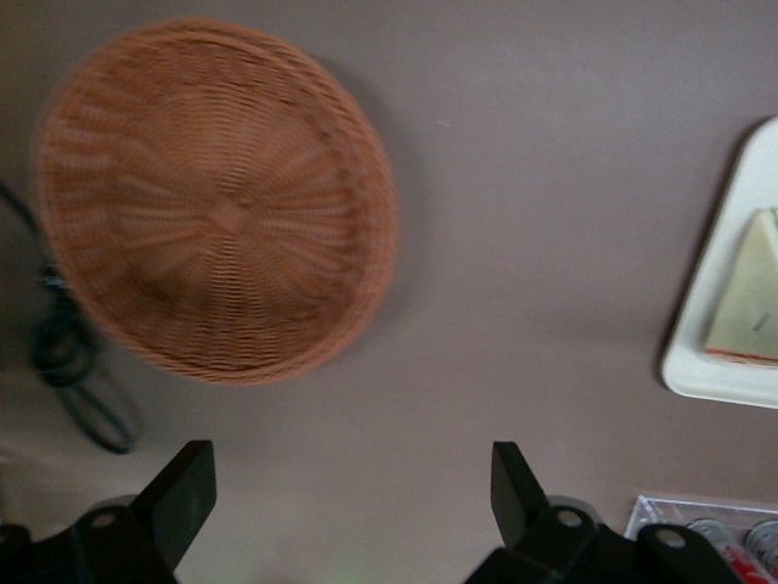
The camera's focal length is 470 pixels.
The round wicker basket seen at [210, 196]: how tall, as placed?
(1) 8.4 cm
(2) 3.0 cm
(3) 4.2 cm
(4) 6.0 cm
4
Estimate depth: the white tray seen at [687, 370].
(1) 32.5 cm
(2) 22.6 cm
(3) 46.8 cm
3
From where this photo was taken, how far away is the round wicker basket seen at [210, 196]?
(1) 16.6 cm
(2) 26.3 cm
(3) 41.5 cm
3
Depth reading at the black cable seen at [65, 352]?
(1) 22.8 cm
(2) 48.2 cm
2
